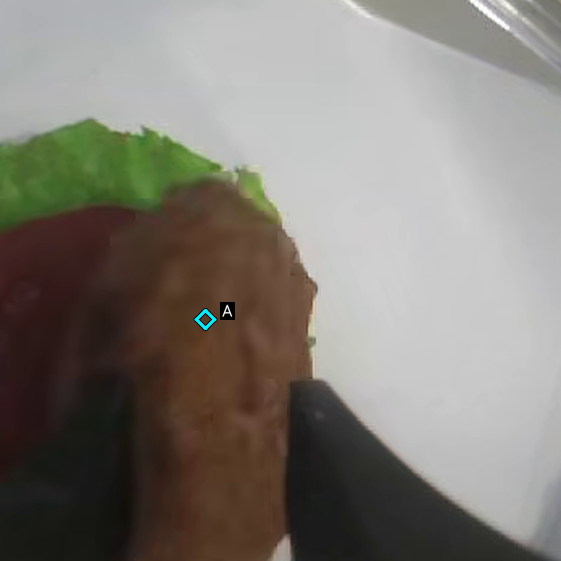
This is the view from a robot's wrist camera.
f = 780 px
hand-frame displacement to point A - 2 millimetres to the left, 23 millimetres up, 13 millimetres forward
